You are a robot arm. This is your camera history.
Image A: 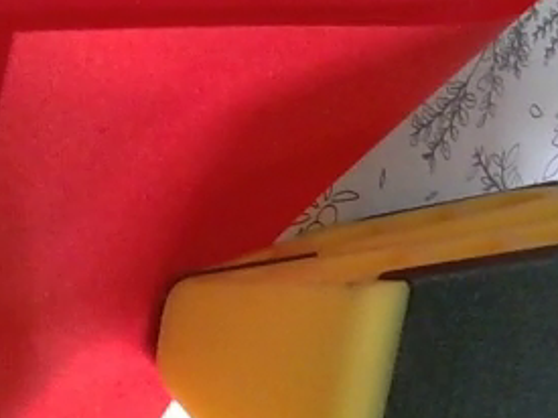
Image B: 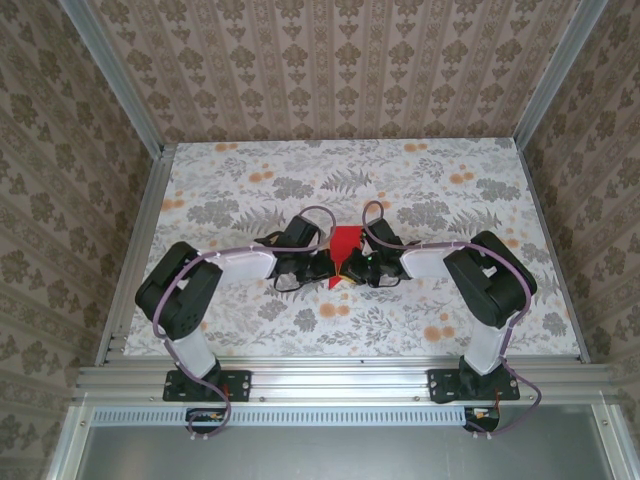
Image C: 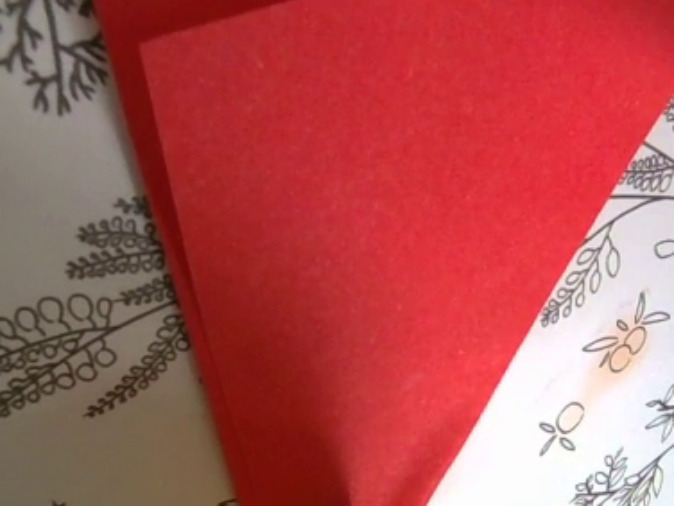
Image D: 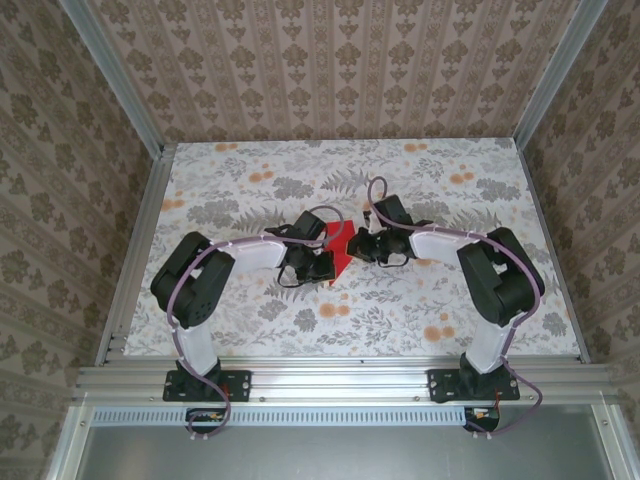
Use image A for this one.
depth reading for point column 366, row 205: 14.5 cm
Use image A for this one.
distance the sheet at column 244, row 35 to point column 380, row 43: 2.9 cm
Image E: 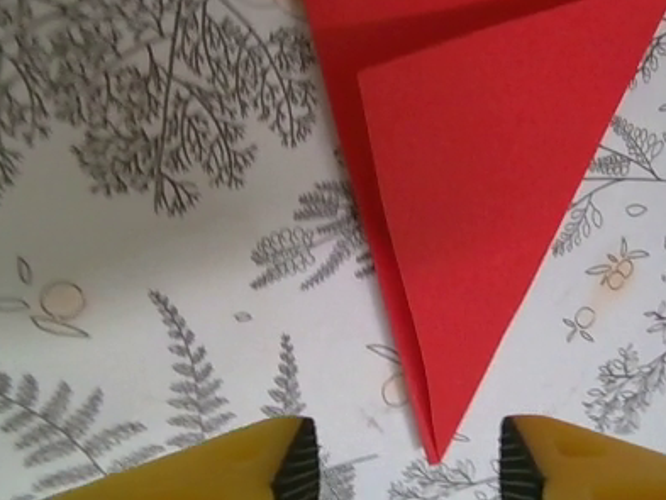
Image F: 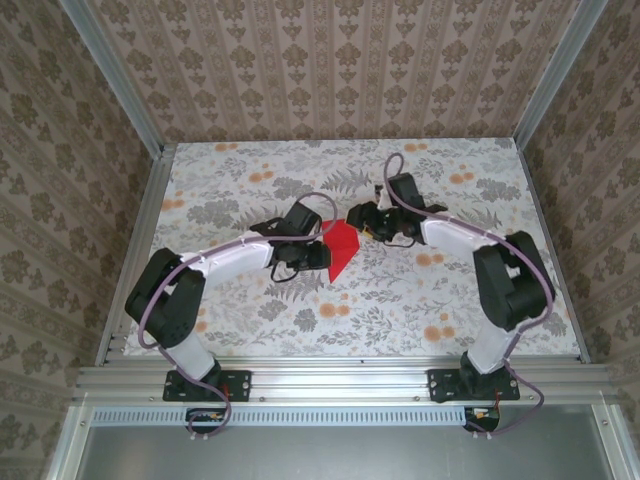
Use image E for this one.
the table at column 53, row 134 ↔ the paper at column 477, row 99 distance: 8.4 cm
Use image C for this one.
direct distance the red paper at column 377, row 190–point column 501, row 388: 3.9 cm
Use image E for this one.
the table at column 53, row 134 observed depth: 12.2 cm
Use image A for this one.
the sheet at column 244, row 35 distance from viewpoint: 11.0 cm
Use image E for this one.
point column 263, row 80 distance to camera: 13.0 cm
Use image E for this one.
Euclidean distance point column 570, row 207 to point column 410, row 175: 4.5 cm
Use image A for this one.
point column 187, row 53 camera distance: 10.4 cm
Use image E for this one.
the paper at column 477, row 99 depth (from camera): 14.1 cm
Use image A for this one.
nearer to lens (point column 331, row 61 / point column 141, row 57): point column 141, row 57
